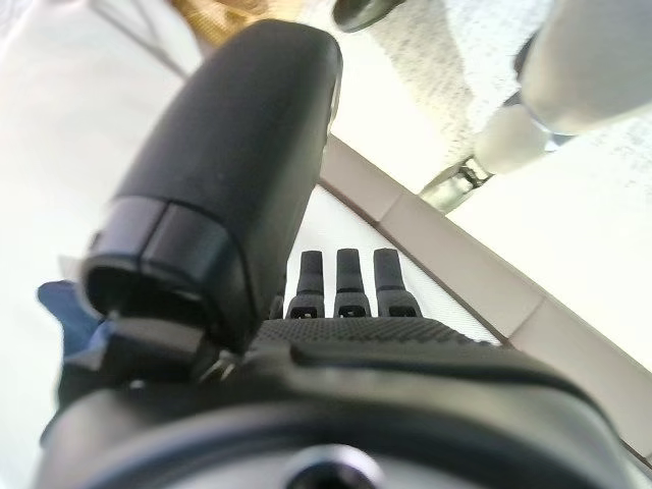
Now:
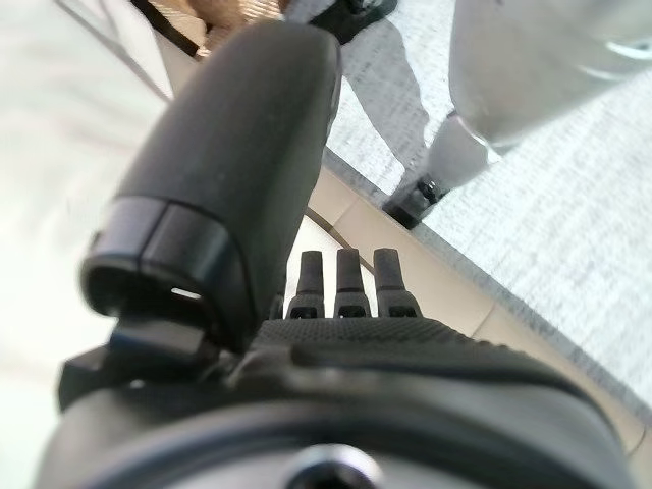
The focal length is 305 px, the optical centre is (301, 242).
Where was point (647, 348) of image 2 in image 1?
out of view
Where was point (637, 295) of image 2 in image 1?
out of view
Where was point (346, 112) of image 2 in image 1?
[383, 94]
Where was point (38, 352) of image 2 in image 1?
hidden
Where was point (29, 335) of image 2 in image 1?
hidden
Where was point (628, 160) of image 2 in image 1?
out of view
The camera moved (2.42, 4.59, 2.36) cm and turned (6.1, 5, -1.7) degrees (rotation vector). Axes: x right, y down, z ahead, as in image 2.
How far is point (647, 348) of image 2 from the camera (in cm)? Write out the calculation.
Same point in image 1: out of view, so can't triangulate
Estimated depth ≈ 58.0 cm
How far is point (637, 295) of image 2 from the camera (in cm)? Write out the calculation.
Same point in image 1: out of view, so can't triangulate
Estimated depth ≈ 57.9 cm
